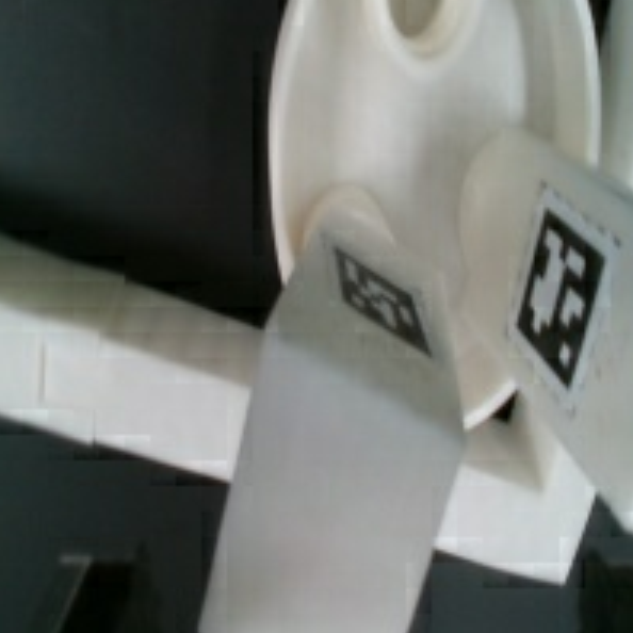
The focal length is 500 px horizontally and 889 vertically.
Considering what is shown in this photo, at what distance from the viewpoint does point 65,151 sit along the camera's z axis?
173mm

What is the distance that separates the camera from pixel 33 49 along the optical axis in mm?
165

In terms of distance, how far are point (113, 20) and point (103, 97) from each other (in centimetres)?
1.4

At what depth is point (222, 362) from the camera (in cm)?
16.9

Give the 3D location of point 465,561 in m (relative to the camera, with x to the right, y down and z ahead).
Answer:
(0.066, 0.061, 0.223)

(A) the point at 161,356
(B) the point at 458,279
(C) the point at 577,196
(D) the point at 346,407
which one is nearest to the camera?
(D) the point at 346,407

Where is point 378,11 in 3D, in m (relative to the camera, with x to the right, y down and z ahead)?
(0.018, -0.049, 0.145)

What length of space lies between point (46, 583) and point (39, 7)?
0.123 metres

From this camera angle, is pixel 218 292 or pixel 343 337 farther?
pixel 218 292

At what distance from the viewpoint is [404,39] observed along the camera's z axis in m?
0.153

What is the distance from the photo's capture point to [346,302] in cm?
9.8

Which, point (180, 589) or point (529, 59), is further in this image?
point (180, 589)

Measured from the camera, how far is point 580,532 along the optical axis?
0.621 ft

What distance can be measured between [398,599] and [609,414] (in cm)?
6.4

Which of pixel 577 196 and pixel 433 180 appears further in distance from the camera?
pixel 433 180

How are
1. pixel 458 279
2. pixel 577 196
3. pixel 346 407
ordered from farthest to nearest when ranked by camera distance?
pixel 458 279 → pixel 577 196 → pixel 346 407

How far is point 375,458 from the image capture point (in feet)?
0.270

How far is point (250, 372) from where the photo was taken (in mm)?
171

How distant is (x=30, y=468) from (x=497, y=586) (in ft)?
0.644

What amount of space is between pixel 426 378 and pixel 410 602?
0.89 inches

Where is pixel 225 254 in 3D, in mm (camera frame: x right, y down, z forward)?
(-33, -13, 185)

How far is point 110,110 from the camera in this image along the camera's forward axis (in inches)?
6.74

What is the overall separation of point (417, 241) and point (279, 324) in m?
0.114
